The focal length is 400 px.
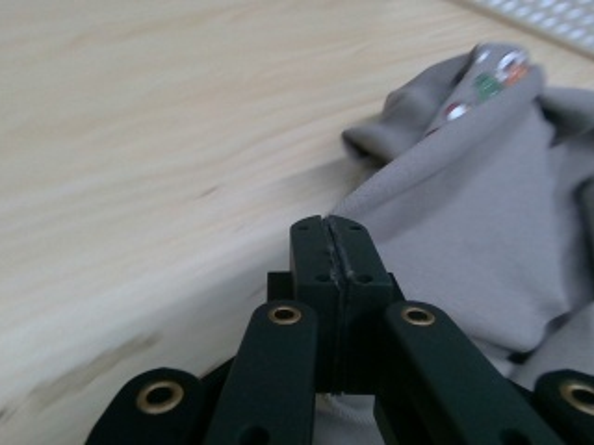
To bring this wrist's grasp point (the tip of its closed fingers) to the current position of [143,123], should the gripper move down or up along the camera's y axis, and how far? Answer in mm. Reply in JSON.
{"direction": "up", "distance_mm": 62}

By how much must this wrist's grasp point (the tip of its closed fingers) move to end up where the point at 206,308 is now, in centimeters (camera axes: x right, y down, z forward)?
(-4.5, 2.9, 5.5)

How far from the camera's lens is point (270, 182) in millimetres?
217

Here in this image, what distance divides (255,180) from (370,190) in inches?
2.75

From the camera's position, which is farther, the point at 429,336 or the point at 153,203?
the point at 153,203

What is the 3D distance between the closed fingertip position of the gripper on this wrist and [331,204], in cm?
10.7

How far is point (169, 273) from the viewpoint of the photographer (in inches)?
6.85

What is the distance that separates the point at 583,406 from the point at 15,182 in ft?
0.705

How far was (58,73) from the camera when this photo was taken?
0.228m

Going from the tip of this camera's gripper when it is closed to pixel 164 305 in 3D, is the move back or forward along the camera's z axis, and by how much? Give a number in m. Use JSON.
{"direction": "forward", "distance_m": 0.052}

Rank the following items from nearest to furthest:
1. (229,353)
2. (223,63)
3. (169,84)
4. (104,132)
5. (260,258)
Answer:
1. (229,353)
2. (260,258)
3. (104,132)
4. (169,84)
5. (223,63)

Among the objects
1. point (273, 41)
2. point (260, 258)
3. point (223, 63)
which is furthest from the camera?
point (273, 41)

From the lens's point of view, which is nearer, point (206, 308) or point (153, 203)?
point (206, 308)

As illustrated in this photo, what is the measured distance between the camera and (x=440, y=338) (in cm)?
6.6

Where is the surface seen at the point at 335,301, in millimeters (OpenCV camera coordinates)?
(8, 16, 83)

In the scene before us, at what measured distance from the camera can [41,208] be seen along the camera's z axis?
0.177 meters

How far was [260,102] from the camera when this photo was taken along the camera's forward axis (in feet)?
0.834

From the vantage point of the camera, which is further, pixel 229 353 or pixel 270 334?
pixel 229 353

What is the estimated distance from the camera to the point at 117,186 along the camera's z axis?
0.193 m

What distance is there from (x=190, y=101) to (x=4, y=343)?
0.518 feet

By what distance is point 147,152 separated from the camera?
0.688 feet

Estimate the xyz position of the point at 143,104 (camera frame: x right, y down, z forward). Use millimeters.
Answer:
(-88, -68, 229)

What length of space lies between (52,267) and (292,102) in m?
0.168

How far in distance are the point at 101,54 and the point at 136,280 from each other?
6.29 inches

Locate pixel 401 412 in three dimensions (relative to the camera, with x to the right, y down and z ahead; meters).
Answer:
(0.019, 0.034, 0.072)

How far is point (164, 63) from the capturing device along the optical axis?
0.255 m

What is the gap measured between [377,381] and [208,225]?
12.9 centimetres
